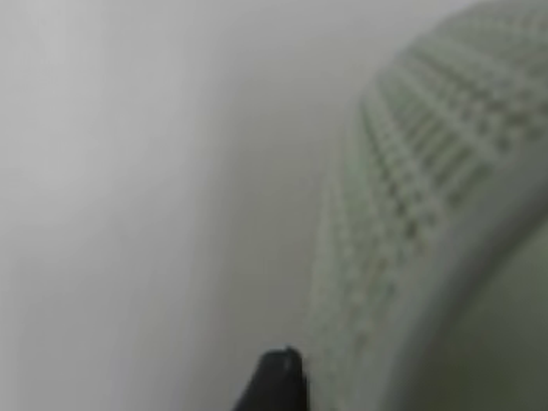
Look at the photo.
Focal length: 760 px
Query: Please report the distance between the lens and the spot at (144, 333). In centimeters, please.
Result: Approximately 20 centimetres.
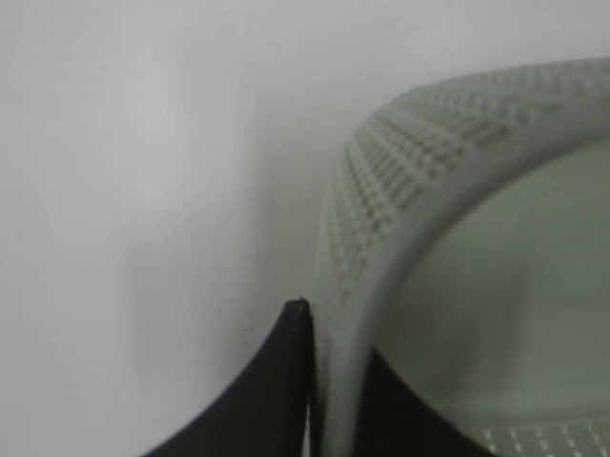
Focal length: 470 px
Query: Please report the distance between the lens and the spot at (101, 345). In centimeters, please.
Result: Approximately 20 centimetres.
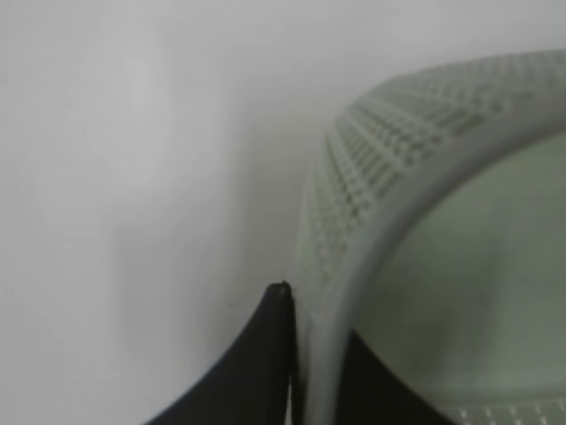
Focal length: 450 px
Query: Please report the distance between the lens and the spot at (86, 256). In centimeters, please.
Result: Approximately 19 centimetres.
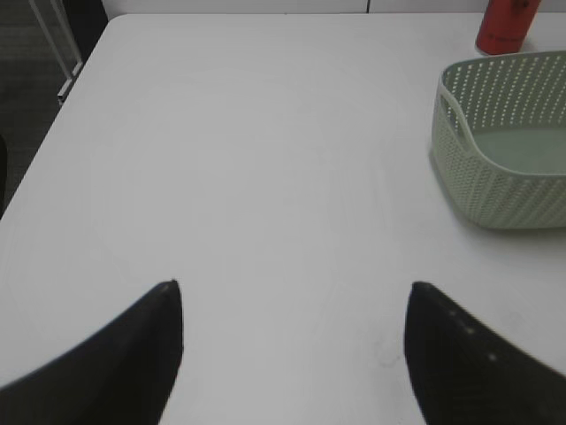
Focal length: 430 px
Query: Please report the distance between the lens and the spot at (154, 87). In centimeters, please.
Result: Approximately 55 centimetres.
